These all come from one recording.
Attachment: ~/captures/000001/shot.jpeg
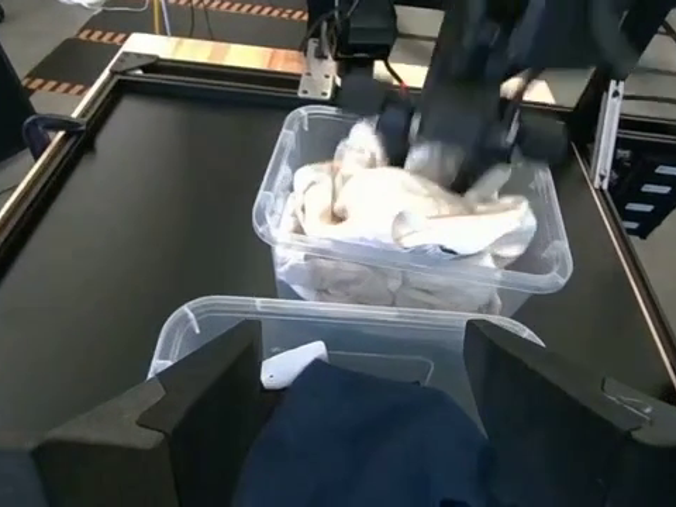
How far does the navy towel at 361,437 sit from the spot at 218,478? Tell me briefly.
Roughly 23 cm.
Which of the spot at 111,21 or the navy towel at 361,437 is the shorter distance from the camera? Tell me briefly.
the navy towel at 361,437
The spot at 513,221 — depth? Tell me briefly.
33 cm.
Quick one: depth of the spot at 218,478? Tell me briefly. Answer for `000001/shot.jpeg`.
I'd estimate 8 cm.
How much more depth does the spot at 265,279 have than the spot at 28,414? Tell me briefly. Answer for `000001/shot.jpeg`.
By about 12 cm.
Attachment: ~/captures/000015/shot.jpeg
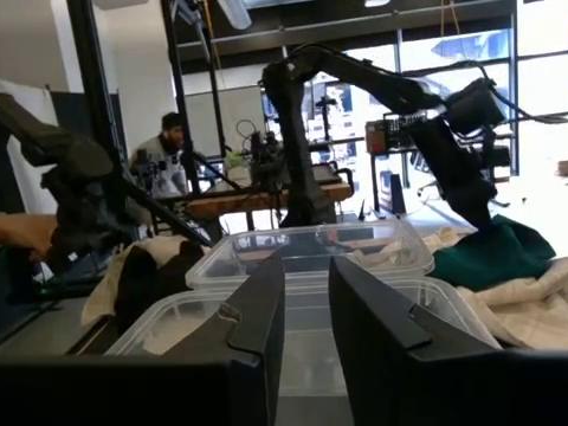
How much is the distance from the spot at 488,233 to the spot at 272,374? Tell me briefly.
About 64 cm apart.
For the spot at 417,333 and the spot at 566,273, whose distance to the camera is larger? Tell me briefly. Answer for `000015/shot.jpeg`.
The more distant is the spot at 566,273.
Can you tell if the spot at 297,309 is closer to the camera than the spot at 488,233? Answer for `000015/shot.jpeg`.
yep
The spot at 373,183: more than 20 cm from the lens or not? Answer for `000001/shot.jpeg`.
yep
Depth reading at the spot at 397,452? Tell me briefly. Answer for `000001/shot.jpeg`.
Approximately 26 cm.
